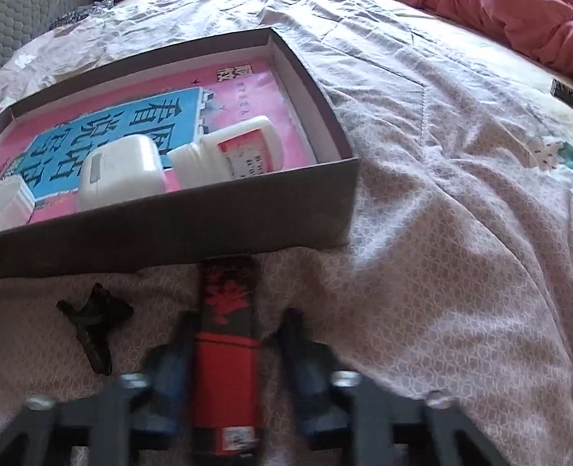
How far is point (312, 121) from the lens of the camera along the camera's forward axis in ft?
0.524

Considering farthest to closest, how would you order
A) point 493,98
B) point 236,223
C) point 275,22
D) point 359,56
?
point 275,22 → point 359,56 → point 493,98 → point 236,223

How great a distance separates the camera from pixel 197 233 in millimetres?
113

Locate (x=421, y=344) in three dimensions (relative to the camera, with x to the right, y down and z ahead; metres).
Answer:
(0.048, 0.038, 0.099)

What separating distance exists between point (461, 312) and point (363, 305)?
4.0 centimetres

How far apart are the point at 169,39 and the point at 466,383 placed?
18.97 inches

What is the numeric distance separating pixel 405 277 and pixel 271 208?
0.179 ft

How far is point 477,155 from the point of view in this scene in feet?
0.576

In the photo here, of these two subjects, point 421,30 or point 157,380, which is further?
point 421,30

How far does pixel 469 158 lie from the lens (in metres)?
0.174

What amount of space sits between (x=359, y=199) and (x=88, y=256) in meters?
0.120

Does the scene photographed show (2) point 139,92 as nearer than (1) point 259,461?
No

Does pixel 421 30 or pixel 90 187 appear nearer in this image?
pixel 90 187

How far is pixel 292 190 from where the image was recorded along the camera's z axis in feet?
0.347

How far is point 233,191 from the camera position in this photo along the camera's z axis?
0.333ft

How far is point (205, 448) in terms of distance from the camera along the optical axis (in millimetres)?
76

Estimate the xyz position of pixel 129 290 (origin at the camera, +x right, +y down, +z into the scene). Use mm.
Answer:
(-64, 24, 117)

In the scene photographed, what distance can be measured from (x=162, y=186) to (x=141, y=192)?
0.034ft

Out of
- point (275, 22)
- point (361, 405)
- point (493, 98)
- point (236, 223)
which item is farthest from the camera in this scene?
point (275, 22)

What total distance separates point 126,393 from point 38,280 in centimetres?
9.5

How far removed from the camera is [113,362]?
100 millimetres

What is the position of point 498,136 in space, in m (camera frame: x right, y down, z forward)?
(0.151, -0.067, 0.180)

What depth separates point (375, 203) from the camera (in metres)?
0.137
